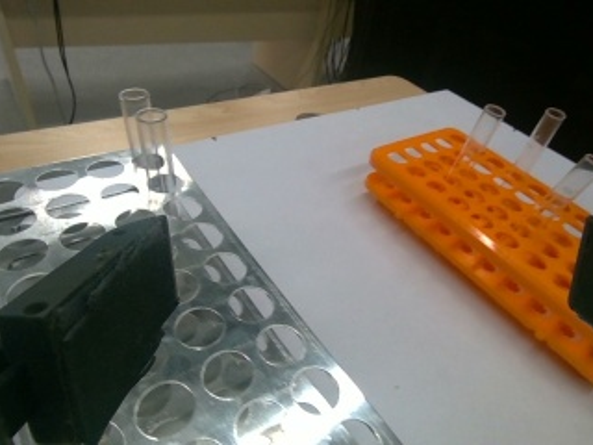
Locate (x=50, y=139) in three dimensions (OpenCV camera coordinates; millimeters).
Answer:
(-233, -79, 402)

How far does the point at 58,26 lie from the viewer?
1.280 metres

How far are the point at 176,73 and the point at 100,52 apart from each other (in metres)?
0.418

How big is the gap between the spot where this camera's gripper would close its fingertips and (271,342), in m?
0.077

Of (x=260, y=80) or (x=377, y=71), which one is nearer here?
(x=377, y=71)

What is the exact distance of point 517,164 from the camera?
1.104 ft

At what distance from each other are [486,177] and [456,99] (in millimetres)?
302

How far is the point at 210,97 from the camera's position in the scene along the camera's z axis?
193.4 centimetres

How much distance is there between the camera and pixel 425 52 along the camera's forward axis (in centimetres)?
134.7

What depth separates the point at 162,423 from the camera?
136mm

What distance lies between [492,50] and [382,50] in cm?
39.2

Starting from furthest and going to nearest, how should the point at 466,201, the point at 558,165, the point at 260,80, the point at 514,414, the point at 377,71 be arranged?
the point at 260,80 → the point at 377,71 → the point at 558,165 → the point at 466,201 → the point at 514,414

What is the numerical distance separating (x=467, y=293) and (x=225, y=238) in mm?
197

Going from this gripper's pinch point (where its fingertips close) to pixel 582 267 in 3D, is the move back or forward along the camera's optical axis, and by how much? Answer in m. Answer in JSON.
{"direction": "back", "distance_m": 0.028}

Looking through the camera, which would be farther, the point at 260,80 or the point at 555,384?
the point at 260,80

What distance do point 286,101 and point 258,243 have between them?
11.70 inches

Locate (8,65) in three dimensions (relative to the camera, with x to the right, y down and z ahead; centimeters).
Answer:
(-90.5, -49.5, 134.1)

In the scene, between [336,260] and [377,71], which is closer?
[336,260]

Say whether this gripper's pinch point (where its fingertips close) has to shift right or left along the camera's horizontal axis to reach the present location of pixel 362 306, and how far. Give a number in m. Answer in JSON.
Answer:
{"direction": "right", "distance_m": 0.027}

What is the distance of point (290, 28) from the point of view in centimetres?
172.4

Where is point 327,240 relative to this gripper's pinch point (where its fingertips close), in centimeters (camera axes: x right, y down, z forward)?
(0.6, 1.2, 21.1)

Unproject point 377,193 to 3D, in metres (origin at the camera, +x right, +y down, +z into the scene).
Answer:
(0.071, -0.025, 0.349)

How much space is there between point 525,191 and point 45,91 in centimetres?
190.4

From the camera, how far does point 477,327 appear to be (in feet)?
0.905

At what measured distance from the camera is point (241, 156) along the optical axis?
0.390 meters

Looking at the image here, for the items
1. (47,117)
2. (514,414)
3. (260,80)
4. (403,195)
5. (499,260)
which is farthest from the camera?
(260,80)

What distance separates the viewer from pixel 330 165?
1.318ft
